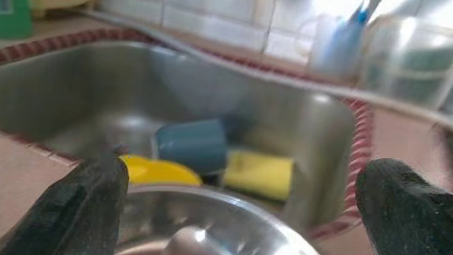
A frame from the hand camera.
For the sponge, the width is 91mm.
From where the picture was taken, the sponge is about 493mm away.
